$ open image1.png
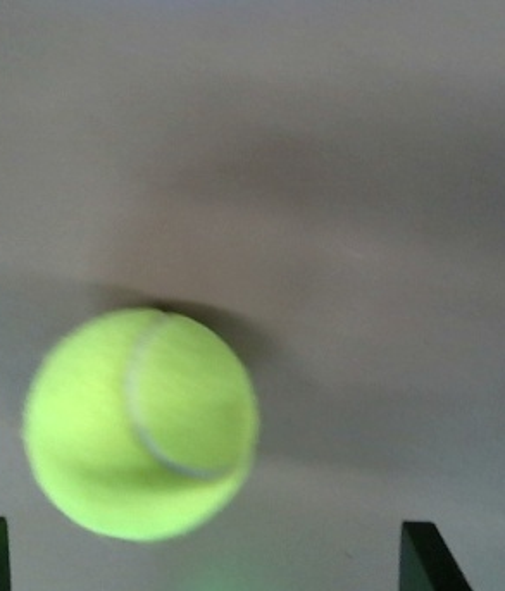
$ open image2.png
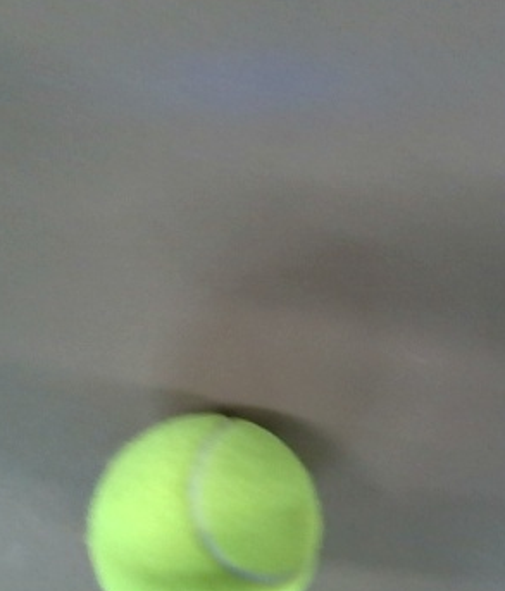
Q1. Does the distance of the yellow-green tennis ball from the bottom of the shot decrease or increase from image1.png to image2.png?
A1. decrease

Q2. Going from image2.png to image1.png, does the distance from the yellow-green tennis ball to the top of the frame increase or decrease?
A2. decrease

